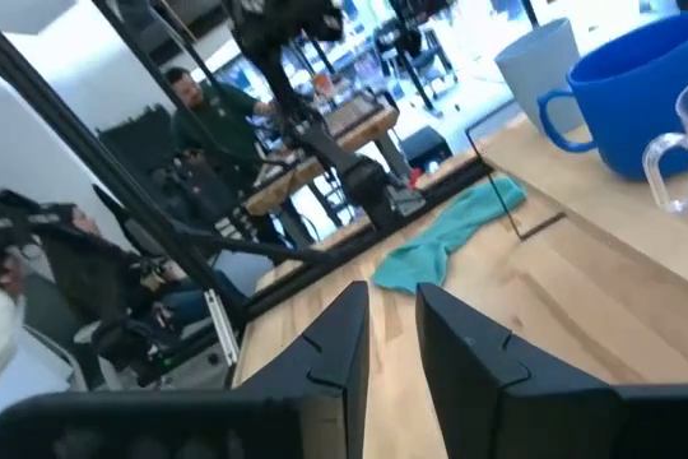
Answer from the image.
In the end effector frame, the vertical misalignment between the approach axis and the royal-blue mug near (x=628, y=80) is 5.1 centimeters up.
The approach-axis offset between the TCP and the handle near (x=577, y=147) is 26.3 centimeters.
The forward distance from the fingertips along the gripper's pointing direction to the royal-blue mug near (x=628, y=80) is 18.7 centimeters.
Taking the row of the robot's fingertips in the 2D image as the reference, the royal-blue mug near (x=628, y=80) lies above it.
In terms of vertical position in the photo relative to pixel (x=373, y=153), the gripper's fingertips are further down.
